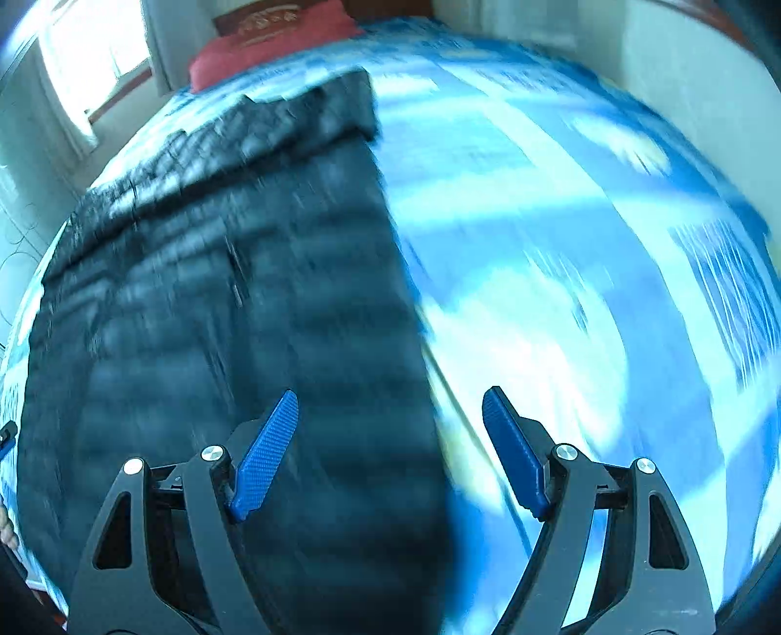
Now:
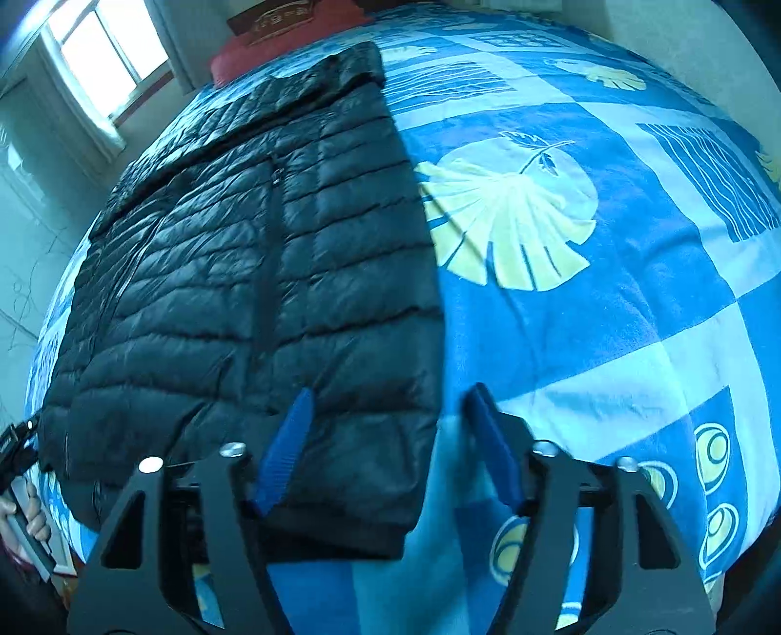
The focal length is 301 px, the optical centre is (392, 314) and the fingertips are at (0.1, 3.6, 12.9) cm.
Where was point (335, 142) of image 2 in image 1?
[310, 243]
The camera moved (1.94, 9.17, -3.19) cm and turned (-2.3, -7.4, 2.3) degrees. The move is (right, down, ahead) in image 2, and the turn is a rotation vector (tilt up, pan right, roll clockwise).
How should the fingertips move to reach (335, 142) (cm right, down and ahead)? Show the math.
Match in image 1: (310, 243)
Lens distortion: too large to triangulate
Estimated depth ≈ 20.8 cm
Right of the camera ≈ -4.6 cm
Down from the camera ≈ -13.6 cm
Offset = (right, down, depth) - fingertips = (-4.6, -13.6, 20.8) - (0.1, 3.6, 12.9) = (-4.7, -17.2, 7.9) cm
Between the fingers? no
